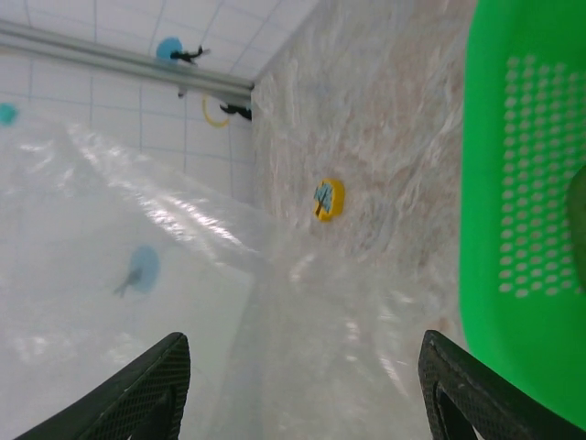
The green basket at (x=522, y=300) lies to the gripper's right.
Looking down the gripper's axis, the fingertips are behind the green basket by 90 mm.
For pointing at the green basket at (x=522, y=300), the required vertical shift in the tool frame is down.
